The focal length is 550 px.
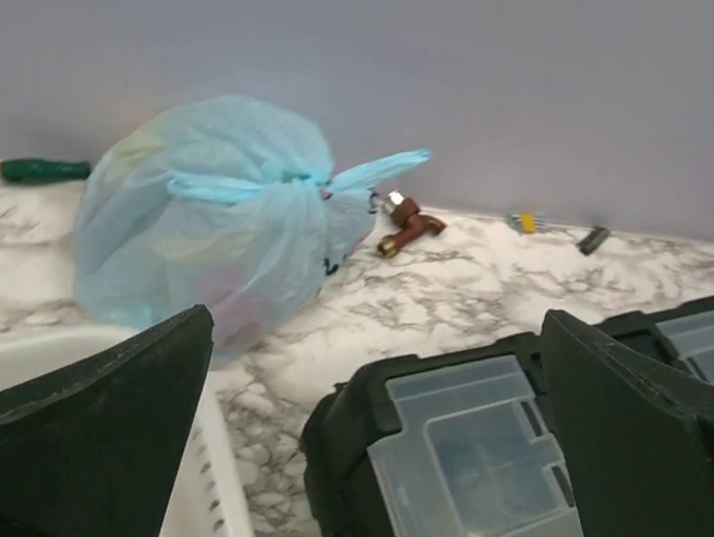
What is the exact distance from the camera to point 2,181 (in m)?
0.619

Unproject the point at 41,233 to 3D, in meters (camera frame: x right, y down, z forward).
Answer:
(-0.327, -0.037, 0.594)

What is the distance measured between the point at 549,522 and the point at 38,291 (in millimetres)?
499

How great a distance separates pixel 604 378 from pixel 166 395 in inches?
3.69

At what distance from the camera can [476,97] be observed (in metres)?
0.628

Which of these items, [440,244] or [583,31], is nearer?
[583,31]

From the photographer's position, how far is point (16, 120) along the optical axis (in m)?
0.607

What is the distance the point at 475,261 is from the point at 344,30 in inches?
13.19

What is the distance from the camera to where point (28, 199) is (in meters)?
0.615

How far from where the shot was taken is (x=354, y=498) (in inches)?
13.46

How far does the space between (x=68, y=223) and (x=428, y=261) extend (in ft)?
1.356

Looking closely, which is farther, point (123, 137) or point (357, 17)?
point (123, 137)

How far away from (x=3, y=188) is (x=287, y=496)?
17.55 inches

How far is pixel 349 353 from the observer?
59.8cm

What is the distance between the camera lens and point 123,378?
0.353 ft

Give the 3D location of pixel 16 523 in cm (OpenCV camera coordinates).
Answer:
(-4.6, 3.5, 7.9)

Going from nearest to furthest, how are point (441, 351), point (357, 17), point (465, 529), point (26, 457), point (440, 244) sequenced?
point (26, 457) → point (465, 529) → point (357, 17) → point (441, 351) → point (440, 244)

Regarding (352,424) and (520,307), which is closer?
(352,424)

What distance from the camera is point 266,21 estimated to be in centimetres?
53.7

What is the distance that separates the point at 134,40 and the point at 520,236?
538 millimetres

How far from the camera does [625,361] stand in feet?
0.337

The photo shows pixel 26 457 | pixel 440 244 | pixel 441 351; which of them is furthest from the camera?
pixel 440 244

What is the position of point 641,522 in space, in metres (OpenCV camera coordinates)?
(0.048, 0.043, 0.090)
